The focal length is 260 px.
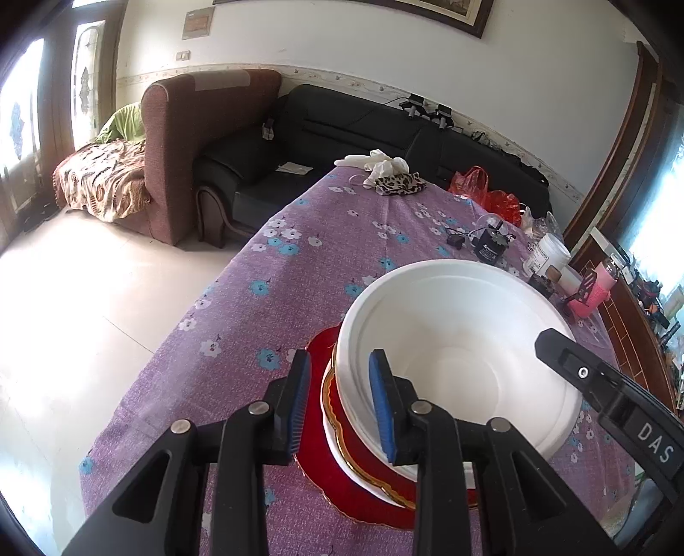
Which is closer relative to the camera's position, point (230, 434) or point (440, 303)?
point (230, 434)

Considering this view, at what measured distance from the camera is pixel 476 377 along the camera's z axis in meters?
0.154

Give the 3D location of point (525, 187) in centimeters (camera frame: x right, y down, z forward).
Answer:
(112.8, -61.5, 122.7)

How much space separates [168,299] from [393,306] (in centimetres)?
125.9

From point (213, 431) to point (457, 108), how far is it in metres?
1.858

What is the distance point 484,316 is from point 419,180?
1.868ft

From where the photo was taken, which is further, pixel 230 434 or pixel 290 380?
pixel 290 380

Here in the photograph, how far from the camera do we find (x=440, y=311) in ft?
0.572

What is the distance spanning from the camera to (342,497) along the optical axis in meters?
0.135

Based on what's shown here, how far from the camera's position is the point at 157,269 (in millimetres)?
1164

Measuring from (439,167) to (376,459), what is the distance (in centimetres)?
151.5

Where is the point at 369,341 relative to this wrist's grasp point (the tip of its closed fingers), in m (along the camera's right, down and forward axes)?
(0.017, -0.003, 0.024)

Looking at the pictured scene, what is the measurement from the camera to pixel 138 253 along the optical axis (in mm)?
1186

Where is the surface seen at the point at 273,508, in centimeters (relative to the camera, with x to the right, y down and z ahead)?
(-5.2, 17.1, 14.6)

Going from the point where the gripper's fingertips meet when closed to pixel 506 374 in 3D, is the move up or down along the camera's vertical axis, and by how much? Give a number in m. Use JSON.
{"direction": "down", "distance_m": 0.023}

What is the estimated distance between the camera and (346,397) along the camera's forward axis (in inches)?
4.67

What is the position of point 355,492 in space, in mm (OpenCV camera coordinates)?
(10, 138, 138)

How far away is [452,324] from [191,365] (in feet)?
0.734

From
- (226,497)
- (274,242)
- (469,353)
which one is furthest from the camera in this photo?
(274,242)

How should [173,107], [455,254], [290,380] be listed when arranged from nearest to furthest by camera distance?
[290,380], [455,254], [173,107]

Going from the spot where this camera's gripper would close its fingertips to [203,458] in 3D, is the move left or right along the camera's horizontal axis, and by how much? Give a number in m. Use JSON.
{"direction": "left", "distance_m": 0.042}

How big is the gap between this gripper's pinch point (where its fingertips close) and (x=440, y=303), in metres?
0.086

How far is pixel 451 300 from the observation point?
0.574 ft

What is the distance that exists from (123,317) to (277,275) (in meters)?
1.153

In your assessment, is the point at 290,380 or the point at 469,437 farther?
the point at 290,380

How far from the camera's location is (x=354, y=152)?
4.448ft

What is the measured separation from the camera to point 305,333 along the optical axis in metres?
0.270
